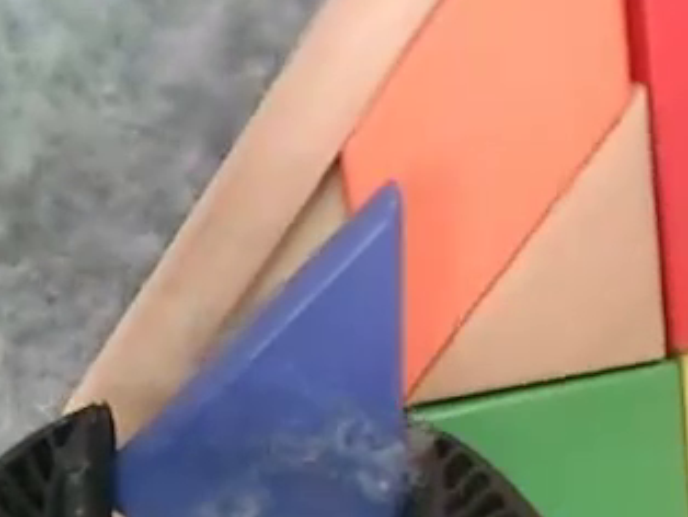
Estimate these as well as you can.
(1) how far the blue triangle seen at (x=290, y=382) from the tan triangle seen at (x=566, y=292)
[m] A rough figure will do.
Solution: 0.04 m
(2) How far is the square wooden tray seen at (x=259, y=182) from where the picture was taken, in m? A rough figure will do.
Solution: 0.13 m
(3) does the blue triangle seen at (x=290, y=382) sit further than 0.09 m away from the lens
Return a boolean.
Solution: true
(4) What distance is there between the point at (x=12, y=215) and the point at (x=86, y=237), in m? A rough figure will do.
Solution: 0.01 m
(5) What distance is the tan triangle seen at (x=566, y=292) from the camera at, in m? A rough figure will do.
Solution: 0.13 m
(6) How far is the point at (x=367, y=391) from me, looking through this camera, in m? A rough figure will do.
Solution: 0.11 m
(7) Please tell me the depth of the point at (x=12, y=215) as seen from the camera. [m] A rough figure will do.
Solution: 0.13 m
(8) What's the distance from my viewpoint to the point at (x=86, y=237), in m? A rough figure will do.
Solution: 0.13 m
